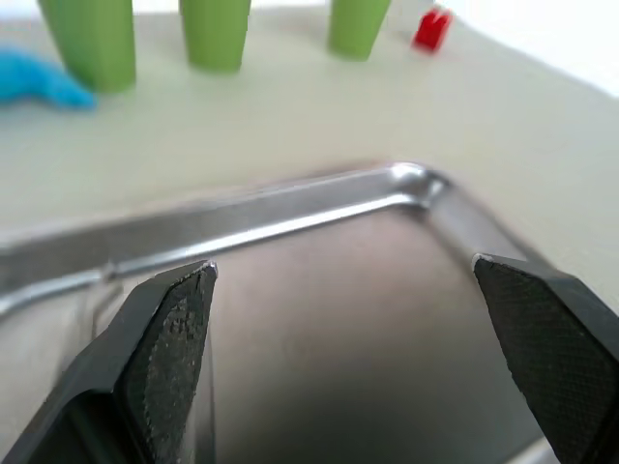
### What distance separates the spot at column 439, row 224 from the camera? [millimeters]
275

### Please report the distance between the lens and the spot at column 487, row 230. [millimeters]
259

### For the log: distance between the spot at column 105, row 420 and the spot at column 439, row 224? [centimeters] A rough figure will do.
25

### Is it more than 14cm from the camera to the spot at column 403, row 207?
Yes.

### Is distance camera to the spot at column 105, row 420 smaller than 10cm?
Yes.

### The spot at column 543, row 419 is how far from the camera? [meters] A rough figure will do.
0.07

